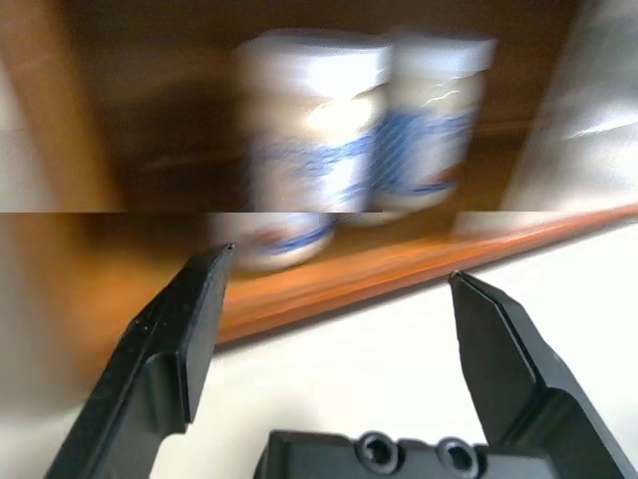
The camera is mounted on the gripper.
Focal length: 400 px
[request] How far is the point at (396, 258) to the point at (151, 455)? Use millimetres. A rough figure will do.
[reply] 151
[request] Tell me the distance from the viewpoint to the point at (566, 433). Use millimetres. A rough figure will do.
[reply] 69
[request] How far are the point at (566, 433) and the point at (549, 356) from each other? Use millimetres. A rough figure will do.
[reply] 14
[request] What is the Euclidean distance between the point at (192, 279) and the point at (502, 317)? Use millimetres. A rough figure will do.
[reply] 67
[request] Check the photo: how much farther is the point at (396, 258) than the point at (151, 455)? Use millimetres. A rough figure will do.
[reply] 131
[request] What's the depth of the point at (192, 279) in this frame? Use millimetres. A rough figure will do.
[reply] 85
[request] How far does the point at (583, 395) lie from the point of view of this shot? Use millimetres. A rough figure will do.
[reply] 69
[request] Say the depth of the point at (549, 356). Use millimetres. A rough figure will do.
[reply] 76
